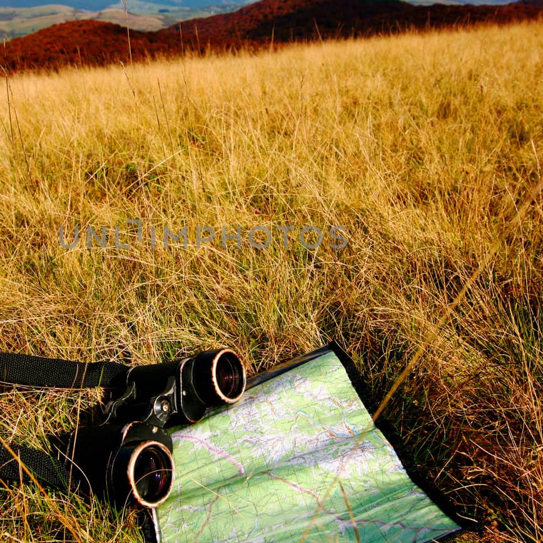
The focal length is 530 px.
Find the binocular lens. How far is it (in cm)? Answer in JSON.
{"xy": [151, 473], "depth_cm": 41.6}
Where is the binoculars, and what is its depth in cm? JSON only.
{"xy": [146, 422], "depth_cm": 46.1}
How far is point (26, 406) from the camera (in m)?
0.51
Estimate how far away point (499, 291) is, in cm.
53.7
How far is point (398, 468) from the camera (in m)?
0.43
